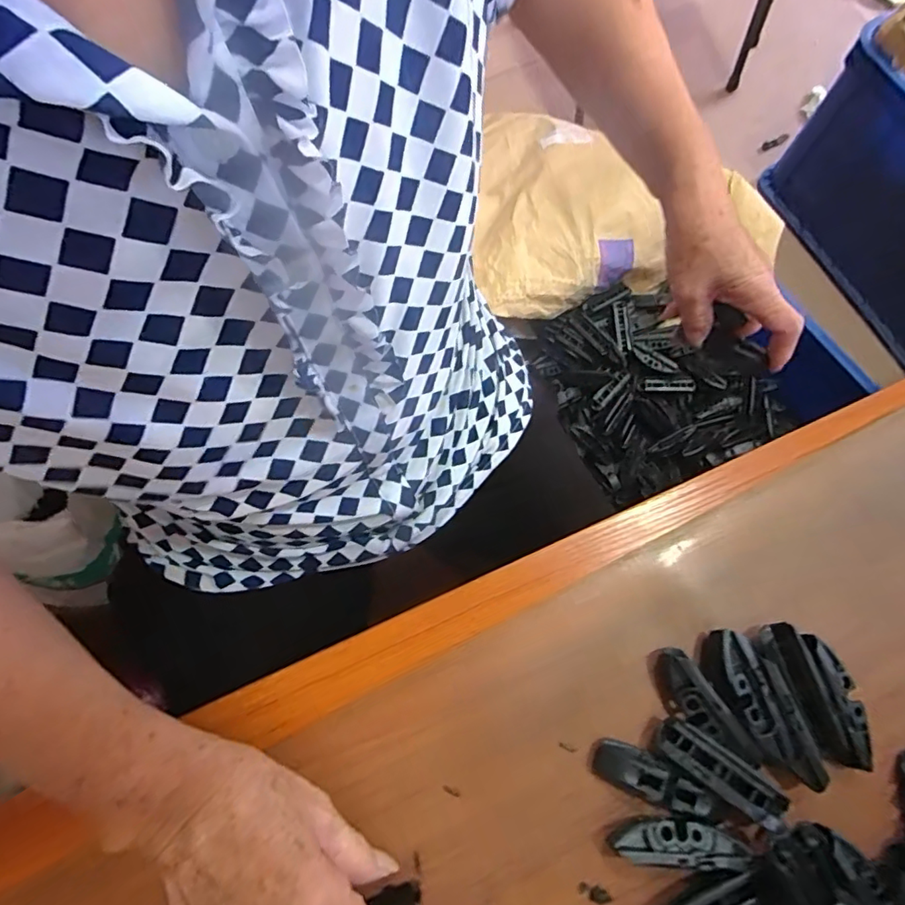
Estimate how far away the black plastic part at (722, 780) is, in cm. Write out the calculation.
Endpoints: (659, 726), (783, 816)
Actual span ~ 8.6 cm
Apparent span = sqrt((783 - 659)**2 + (816 - 726)**2) = 153 px
Focal length ~ 530 px
Depth = focal length * actual span / apparent span = 530 * 8.6 / 153 = 29.8 cm
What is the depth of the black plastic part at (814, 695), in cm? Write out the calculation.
Endpoints: (783, 622), (869, 771)
Actual span ~ 10.0 cm
Apparent span = sqrt((869 - 783)**2 + (771 - 622)**2) = 172 px
Depth = focal length * actual span / apparent span = 530 * 10.0 / 172 = 30.8 cm
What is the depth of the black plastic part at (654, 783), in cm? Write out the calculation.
Endpoints: (592, 749), (717, 812)
Actual span ~ 7.8 cm
Apparent span = sqrt((717 - 592)**2 + (812 - 749)**2) = 140 px
Depth = focal length * actual span / apparent span = 530 * 7.8 / 140 = 29.5 cm
